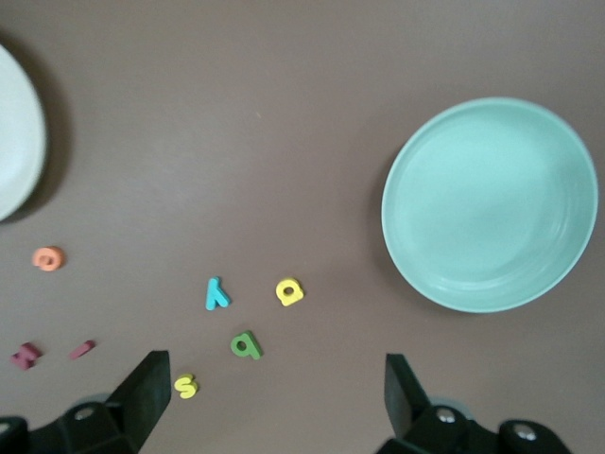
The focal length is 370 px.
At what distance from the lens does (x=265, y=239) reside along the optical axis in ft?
1.234

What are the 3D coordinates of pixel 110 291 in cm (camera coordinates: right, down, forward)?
(-21.0, 6.8, 39.2)

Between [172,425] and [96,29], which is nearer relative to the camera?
[96,29]

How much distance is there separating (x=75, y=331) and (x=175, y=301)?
4.77 inches

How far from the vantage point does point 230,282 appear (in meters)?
0.385

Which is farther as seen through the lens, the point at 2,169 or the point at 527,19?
the point at 2,169

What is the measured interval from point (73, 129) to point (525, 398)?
0.552 metres

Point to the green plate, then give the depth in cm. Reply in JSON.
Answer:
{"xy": [491, 203], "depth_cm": 35.7}

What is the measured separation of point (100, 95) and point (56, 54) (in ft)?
0.184

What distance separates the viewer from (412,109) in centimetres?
34.9

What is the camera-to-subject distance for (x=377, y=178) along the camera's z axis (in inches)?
14.23

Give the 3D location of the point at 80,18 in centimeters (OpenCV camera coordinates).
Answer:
(-21.5, -20.2, 34.8)

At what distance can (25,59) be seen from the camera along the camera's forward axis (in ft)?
1.167

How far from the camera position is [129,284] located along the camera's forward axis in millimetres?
390

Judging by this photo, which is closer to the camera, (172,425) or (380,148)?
(380,148)

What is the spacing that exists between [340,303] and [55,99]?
35.4 centimetres

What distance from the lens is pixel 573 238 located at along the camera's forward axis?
1.134 feet

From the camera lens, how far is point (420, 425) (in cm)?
10.1
